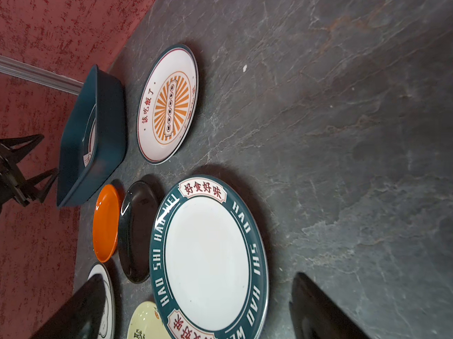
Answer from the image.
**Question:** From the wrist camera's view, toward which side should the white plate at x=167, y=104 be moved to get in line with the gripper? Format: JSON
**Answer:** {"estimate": "right"}

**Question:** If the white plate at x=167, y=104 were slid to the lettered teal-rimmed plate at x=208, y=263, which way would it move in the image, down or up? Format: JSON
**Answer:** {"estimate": "down"}

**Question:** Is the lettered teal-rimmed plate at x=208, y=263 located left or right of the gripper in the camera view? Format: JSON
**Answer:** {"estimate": "right"}

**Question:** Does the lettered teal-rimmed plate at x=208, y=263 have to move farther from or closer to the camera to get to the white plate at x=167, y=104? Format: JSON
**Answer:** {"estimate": "farther"}

